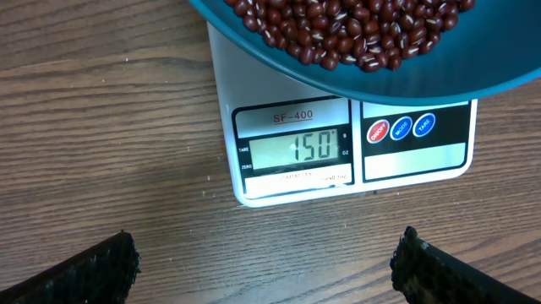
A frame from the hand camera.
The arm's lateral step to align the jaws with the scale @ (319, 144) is 3 centimetres right.
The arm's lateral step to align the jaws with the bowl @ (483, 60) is 8 centimetres right.
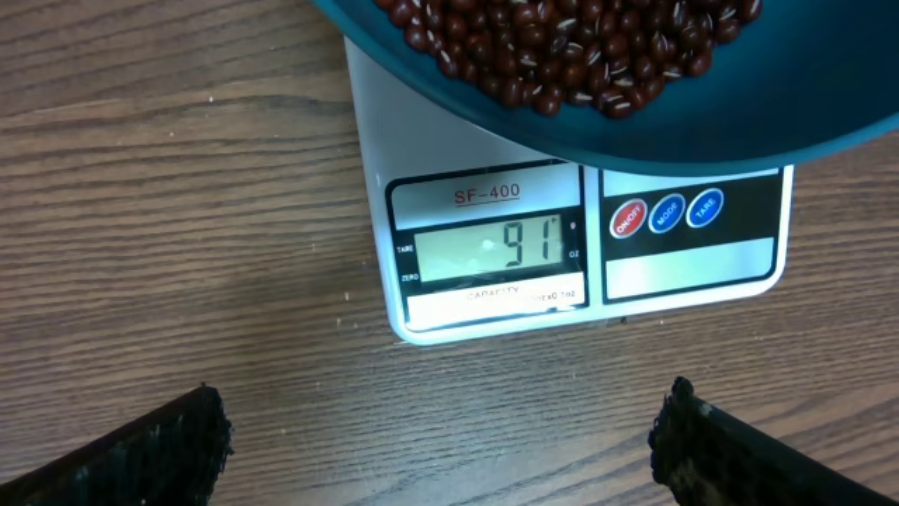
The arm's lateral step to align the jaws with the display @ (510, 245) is 2 centimetres right.
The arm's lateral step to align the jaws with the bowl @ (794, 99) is 8 centimetres right.
